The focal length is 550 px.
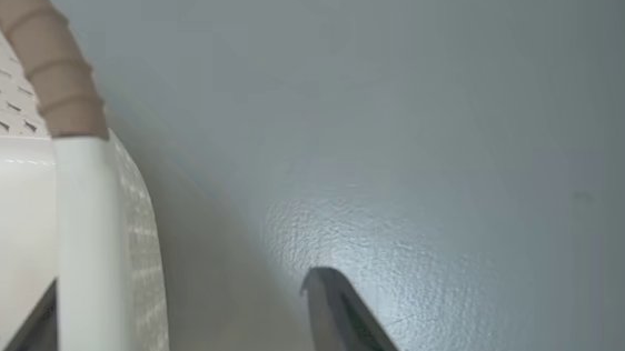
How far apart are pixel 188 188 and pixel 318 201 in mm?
53

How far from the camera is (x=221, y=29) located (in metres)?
0.232

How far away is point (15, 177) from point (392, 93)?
153 millimetres

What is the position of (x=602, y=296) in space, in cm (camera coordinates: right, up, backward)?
(10.6, -4.6, -22.8)

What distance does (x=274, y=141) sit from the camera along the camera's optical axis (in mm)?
228

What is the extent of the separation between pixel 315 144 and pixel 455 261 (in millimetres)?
70

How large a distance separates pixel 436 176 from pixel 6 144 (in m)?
0.169

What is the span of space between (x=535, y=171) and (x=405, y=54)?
6.6cm

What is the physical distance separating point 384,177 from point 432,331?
0.063m

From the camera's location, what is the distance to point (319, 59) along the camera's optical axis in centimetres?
23.3

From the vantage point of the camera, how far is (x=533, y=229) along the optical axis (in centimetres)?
23.0

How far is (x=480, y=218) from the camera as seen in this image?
0.229m

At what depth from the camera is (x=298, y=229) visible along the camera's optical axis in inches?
8.85

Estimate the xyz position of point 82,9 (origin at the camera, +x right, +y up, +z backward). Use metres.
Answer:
(-0.098, 0.073, -0.229)

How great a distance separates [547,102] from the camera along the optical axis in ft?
0.773

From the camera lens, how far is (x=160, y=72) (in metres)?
0.228

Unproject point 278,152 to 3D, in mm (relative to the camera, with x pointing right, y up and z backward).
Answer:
(-14, 9, -228)

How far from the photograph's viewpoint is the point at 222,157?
22.6 cm
